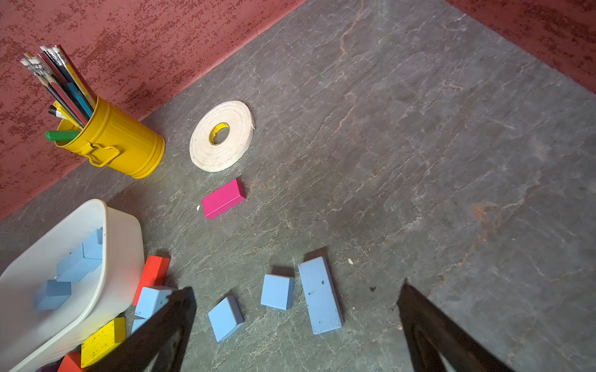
**Question:** From the camera's view, to reach the red block seen at 156,265, which way must the long blue block seen at 326,316 travel horizontally?
**Answer:** Left

**Question:** depth check: moving the long blue block seen at 326,316 to the tape roll, does it go closer to the camera or farther from it?
**Answer:** Farther

**Question:** In the picture, would the small blue block seen at 226,319 be moved right or left to get to the long blue block seen at 326,316?
**Answer:** Right

